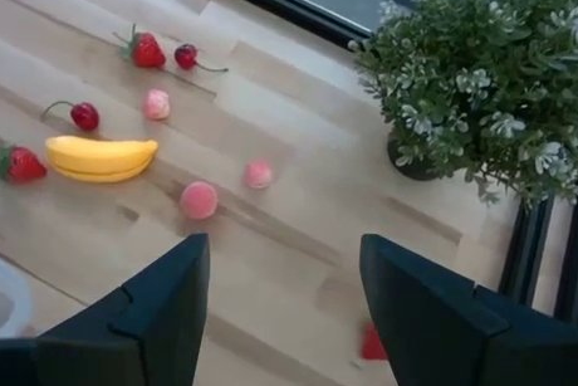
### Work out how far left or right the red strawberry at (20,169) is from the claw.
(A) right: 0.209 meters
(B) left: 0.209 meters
B

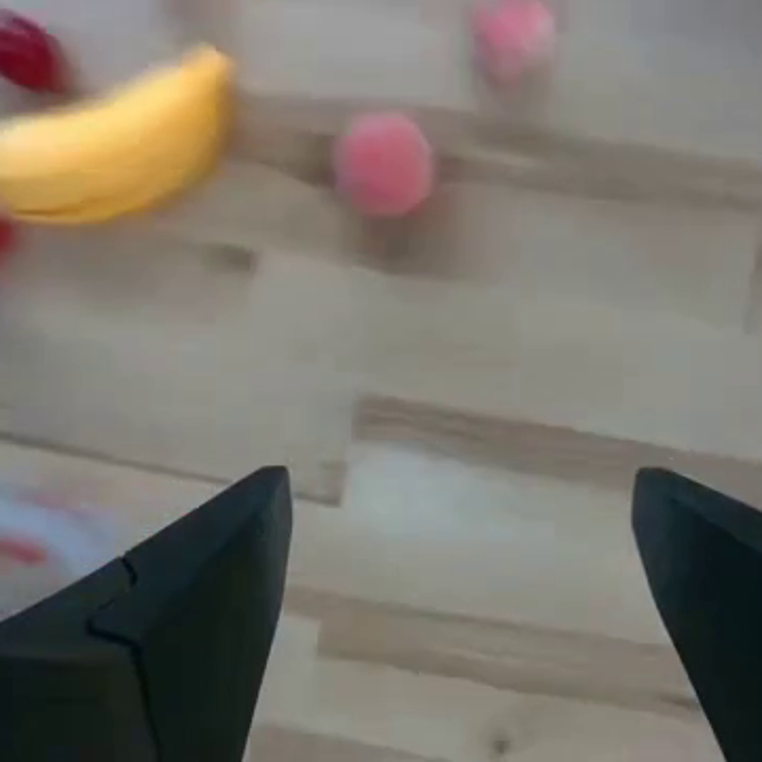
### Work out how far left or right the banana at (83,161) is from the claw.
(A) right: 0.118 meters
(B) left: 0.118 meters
B

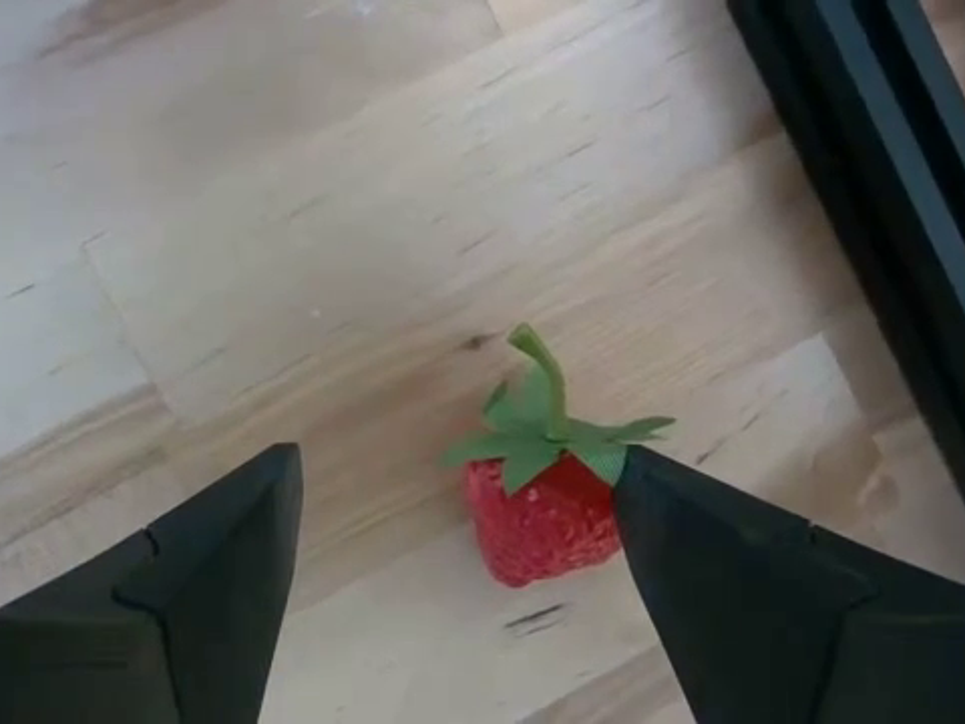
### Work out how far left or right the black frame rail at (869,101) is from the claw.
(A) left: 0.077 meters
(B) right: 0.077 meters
B

